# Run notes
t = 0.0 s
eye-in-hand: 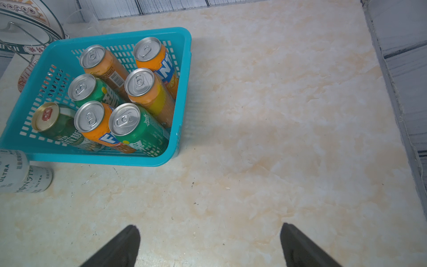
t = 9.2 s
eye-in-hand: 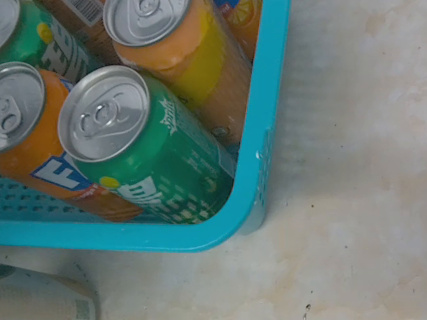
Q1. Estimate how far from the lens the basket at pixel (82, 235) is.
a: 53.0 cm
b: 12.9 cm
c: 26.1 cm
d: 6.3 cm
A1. c

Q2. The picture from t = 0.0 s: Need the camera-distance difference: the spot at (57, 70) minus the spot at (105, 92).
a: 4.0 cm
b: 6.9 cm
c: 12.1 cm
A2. b

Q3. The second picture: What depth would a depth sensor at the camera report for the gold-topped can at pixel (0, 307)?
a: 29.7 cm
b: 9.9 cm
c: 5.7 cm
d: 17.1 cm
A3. a

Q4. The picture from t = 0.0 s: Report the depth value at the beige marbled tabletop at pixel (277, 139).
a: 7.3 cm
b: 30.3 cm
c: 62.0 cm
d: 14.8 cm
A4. b

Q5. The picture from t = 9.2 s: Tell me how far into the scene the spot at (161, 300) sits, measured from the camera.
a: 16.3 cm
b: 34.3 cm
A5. b

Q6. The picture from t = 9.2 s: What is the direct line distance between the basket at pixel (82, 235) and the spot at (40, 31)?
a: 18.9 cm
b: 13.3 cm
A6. b

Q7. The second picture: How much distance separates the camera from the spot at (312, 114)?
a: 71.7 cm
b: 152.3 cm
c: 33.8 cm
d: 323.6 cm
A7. c

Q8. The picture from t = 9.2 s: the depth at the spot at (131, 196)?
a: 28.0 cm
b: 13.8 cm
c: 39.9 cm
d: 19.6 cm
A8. a

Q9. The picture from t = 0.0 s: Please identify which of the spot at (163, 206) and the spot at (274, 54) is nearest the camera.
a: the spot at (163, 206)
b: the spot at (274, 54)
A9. a

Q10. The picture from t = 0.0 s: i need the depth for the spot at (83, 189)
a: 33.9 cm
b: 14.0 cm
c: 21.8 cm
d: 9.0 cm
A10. a

